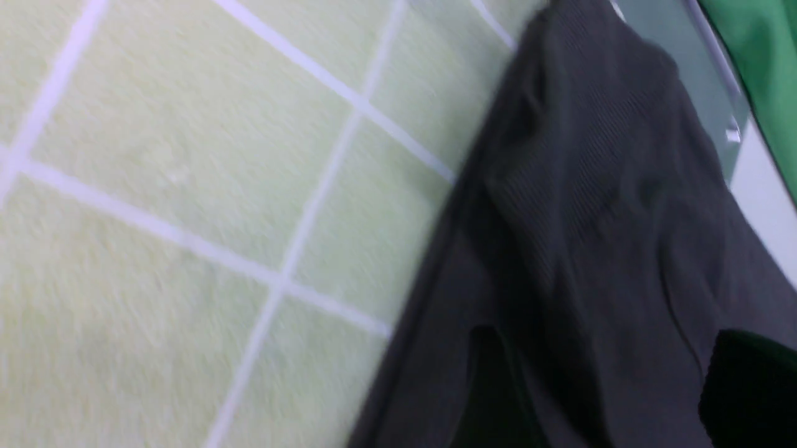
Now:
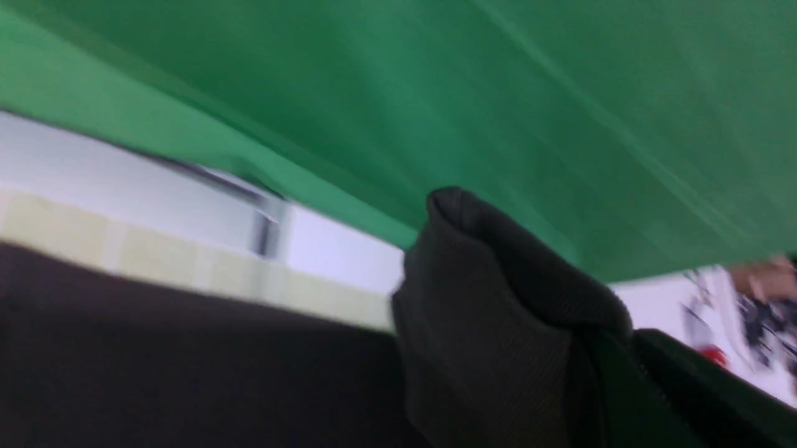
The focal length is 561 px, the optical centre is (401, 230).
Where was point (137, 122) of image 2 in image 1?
out of view
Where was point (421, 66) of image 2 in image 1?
out of view
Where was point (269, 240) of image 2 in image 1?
[730, 170]
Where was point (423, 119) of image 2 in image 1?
out of view
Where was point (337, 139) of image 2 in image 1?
out of view
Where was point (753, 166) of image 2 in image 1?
out of view
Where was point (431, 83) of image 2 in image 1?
out of view
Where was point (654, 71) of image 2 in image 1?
out of view
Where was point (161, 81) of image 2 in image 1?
out of view
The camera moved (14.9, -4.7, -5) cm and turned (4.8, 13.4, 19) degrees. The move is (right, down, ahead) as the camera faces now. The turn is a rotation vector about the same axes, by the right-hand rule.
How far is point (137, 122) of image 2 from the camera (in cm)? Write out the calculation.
Same point in image 1: out of view, so can't triangulate
Depth ~ 26.4 cm
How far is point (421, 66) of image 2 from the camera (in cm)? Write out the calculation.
Same point in image 1: out of view, so can't triangulate
Depth ~ 26.3 cm
